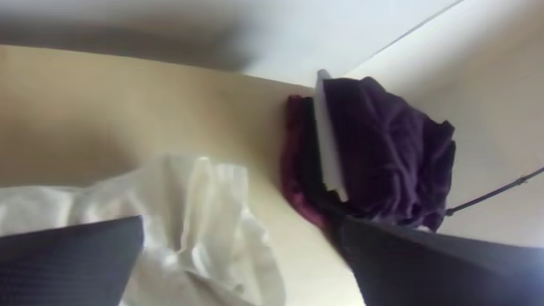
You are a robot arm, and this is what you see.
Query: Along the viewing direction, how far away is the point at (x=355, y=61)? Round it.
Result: 94 centimeters
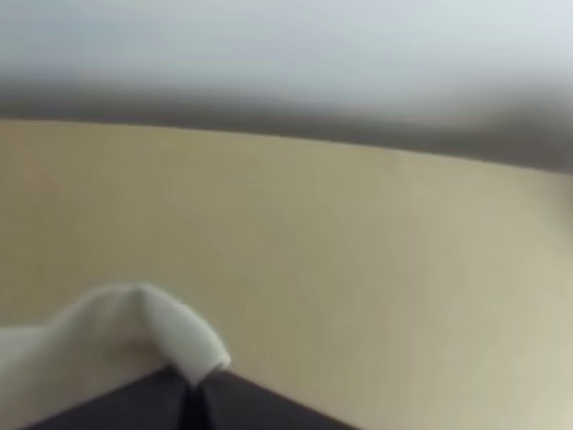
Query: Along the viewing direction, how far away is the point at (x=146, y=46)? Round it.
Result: 51 centimeters
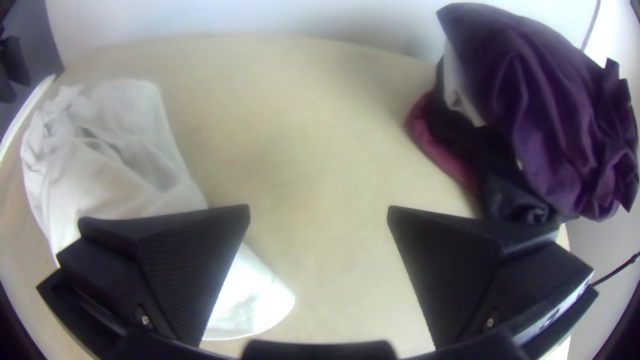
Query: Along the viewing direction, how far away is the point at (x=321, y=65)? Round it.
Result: 30 centimeters
